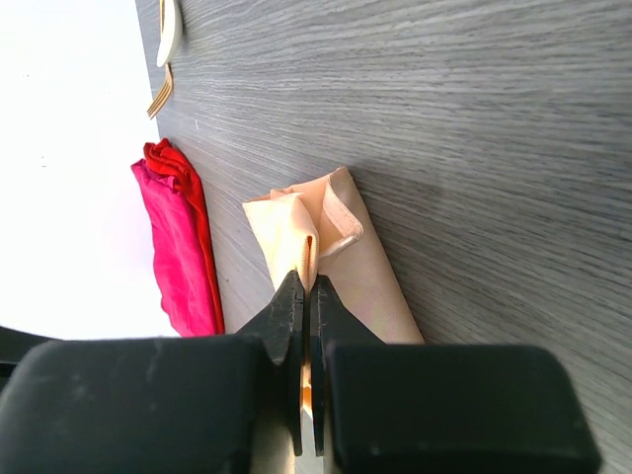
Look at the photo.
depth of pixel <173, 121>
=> Judging by eye, pixel <173, 121> is 494 millimetres from the camera.
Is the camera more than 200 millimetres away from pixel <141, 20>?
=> Yes
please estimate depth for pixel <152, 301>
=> Pixel <152, 301> has a depth from the camera of 747 millimetres.
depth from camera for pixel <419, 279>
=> The distance between the lens and pixel <419, 279> is 160 millimetres.
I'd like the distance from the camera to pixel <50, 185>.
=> Relative to the camera, pixel <50, 185> sits at a depth of 595 millimetres.
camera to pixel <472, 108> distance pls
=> The z-distance from the camera to pixel <472, 108> is 120 millimetres.
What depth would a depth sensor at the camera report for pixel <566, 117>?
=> The estimated depth of pixel <566, 117> from the camera is 97 millimetres.
